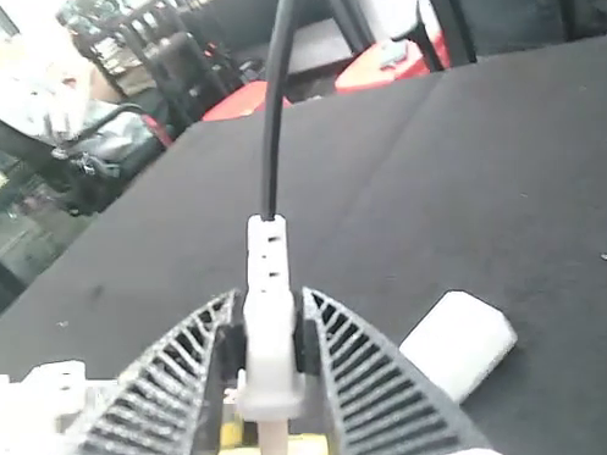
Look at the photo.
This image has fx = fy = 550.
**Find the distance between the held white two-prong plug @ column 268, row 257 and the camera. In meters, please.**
Estimated at 0.128 m.

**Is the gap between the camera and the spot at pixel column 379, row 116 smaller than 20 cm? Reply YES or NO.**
NO.

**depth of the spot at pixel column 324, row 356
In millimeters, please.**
Close to 106 mm.

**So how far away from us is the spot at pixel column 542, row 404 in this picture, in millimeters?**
Roughly 218 mm from the viewpoint.

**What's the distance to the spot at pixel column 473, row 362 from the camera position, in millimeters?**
Looks like 234 mm.

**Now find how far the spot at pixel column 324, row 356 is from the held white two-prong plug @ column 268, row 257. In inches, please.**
My estimate is 1.2 in.

